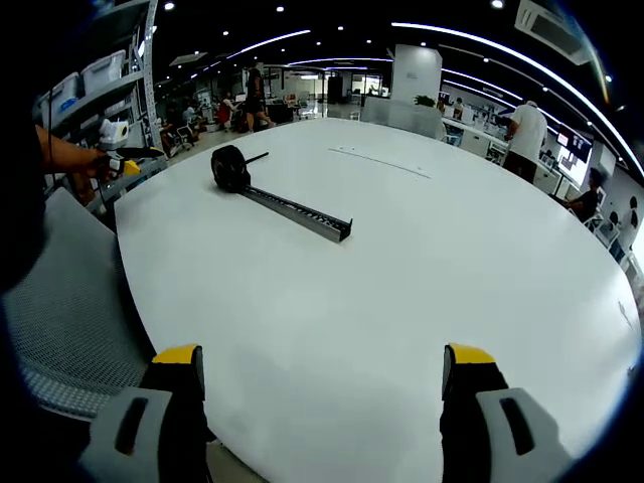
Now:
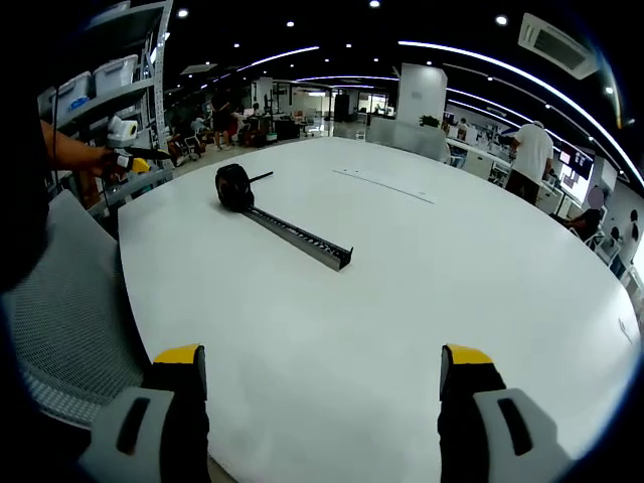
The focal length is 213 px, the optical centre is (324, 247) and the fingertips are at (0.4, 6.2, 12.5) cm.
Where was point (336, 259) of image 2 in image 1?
[336, 232]
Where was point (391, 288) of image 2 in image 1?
[392, 259]
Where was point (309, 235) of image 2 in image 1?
[308, 210]
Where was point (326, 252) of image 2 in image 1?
[325, 225]
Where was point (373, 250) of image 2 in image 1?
[372, 223]
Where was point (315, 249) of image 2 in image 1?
[314, 222]
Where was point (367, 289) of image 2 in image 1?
[368, 260]
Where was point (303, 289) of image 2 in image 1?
[303, 262]
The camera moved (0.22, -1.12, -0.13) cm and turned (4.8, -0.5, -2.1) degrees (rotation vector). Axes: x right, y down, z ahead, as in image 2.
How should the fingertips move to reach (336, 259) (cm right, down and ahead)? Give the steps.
Match in image 1: (336, 232)
Lens distortion: small
Corrected for the turn = (336, 232) rotated by (-4.8, 0.5, 2.1) degrees = (338, 250)
Shift in y = 250 - 259 = -9 px, too small to triangulate
Estimated depth ~ 26.5 cm
Right of the camera = (x - centre x) * depth / focal length = (336 - 324) * 26.5 / 213 = 1.5 cm
Down from the camera = (y - centre y) * depth / focal length = (259 - 247) * 26.5 / 213 = 1.5 cm
From the fingertips = (right, down, depth) - fingertips = (1.5, 1.5, 26.5) - (0.4, 6.2, 12.5) = (1.1, -4.7, 14.0) cm
Between the fingers? no
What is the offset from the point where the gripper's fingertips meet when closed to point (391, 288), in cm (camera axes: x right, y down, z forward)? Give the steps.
Match in image 1: (392, 259)
Lens distortion: small
Corrected for the turn = (392, 259) rotated by (-4.8, 0.5, 2.1) degrees = (394, 280)
Shift in y = 280 - 288 = -8 px, too small to triangulate
Estimated depth ~ 24.6 cm
Right of the camera ~ 8.2 cm
Down from the camera ~ 4.9 cm
From the fingertips = (right, down, depth) - fingertips = (8.2, 4.9, 24.6) - (0.4, 6.2, 12.5) = (7.8, -1.3, 12.1) cm
Between the fingers? no
